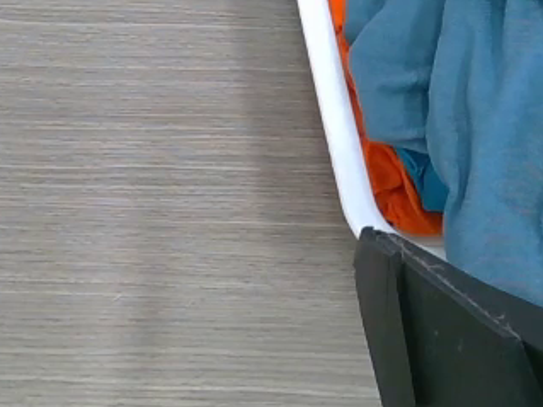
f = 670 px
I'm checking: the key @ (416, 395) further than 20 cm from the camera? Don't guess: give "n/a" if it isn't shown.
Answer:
n/a
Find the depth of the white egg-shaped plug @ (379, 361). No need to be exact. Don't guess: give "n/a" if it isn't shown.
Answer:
n/a
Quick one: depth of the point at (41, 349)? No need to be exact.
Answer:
34 cm
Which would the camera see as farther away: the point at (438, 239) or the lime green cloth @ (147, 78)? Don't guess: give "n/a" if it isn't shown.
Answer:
n/a
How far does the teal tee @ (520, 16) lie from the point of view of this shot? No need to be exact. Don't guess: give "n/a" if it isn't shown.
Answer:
27 cm
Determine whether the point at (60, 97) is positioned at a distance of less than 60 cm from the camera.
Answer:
Yes
